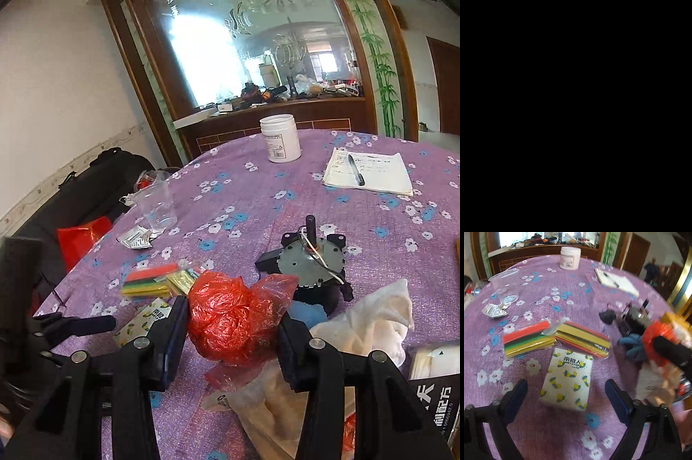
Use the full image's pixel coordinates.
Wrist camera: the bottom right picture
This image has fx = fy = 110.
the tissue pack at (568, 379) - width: 5.2 cm
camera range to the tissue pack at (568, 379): 11.8 cm
